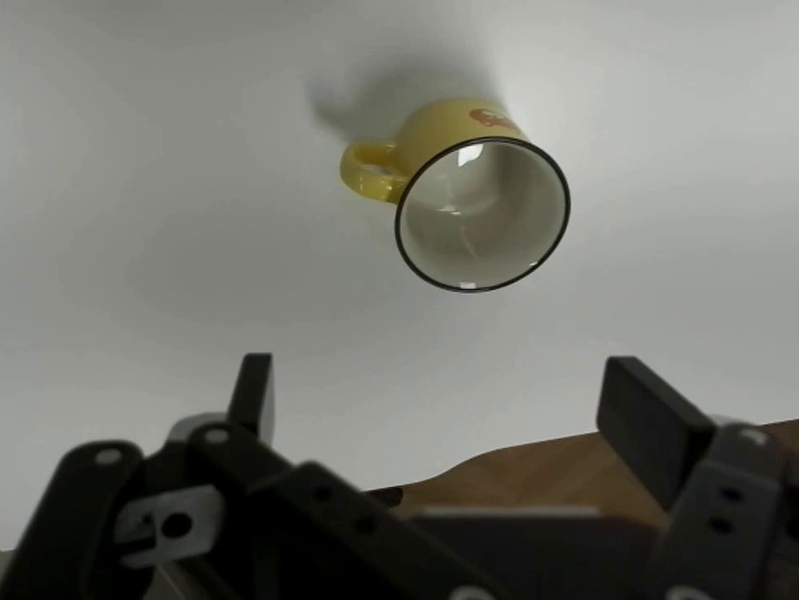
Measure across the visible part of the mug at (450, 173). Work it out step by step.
True size ≈ 12.0 cm
Edge pixels: (408, 118), (527, 274)
Size in pixels = sqrt((527 - 408)^2 + (274 - 118)^2) = 196 px
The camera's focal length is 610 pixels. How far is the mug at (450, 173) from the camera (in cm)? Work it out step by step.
Depth = focal length * true size / size in pixels = 610 * 12.0 / 196 = 37.3 cm
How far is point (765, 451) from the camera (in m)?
0.111
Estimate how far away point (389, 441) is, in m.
0.580
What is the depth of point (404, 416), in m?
0.559
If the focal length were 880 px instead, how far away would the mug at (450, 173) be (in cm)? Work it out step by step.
Depth = focal length * true size / size in pixels = 880 * 12.0 / 196 = 53.9 cm
